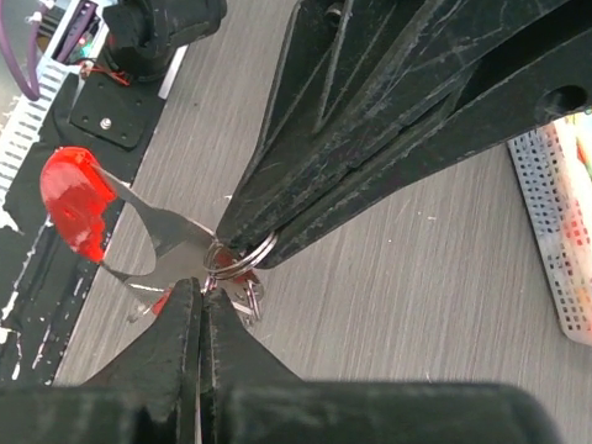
Quick one: depth of point column 107, row 82? I need it in meters. Roughly is fine.

0.51 m, roughly.

Quick one: depth of point column 583, row 143? I need it in meters. Roughly is fine.

0.68 m, roughly.

Quick one: depth of point column 334, row 222? I need it in meters. Roughly is fine.

0.14 m, roughly.

Quick one: depth of point column 223, row 278? I need it in meters. Roughly is fine.

0.15 m, roughly.

